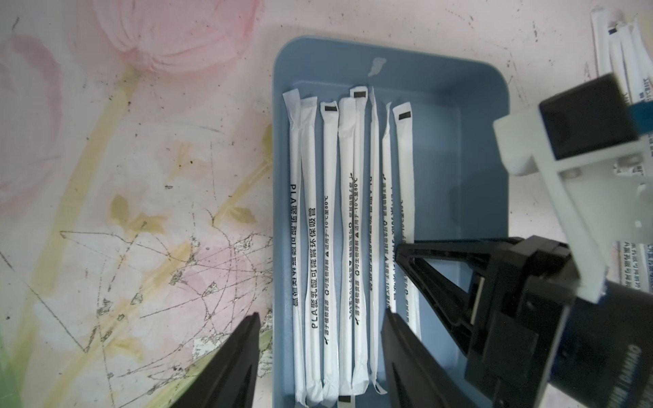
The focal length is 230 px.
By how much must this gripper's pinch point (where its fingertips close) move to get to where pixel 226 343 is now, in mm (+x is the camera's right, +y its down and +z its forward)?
(-32, -5, -19)

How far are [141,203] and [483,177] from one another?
0.272 m

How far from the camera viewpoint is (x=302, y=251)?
7.31 inches

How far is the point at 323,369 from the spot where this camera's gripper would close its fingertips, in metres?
0.123

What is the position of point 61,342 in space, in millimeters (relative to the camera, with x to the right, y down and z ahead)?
(-177, 91, 154)

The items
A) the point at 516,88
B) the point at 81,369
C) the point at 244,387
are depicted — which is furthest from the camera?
the point at 516,88

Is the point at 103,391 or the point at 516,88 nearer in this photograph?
the point at 103,391

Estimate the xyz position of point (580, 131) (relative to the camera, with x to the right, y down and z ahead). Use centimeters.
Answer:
(10.3, -2.6, 9.1)

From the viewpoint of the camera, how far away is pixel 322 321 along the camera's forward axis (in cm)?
18.8

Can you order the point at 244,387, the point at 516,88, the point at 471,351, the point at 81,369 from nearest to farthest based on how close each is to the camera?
the point at 244,387 → the point at 471,351 → the point at 81,369 → the point at 516,88

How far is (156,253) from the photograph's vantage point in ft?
0.545

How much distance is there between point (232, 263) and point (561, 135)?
0.662ft

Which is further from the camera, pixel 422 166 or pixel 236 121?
pixel 422 166

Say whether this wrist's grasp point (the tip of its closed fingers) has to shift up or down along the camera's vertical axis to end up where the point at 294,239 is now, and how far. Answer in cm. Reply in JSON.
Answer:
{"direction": "up", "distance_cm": 2.1}

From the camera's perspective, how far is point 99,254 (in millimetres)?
159

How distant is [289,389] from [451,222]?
195 mm

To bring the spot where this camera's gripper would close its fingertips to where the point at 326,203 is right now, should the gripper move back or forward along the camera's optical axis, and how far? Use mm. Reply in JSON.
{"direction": "forward", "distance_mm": 88}

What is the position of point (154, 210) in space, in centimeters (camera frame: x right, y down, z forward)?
(-12.3, 0.8, 16.6)

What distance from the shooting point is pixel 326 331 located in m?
0.184

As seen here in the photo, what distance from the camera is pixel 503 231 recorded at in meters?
0.182

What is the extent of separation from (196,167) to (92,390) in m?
0.162

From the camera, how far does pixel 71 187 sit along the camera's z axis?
0.509 ft

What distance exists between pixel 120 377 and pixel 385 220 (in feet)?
0.737

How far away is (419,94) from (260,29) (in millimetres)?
145

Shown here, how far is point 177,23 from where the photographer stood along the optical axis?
0.168 metres

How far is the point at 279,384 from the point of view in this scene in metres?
0.169

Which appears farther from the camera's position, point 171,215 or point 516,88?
point 516,88
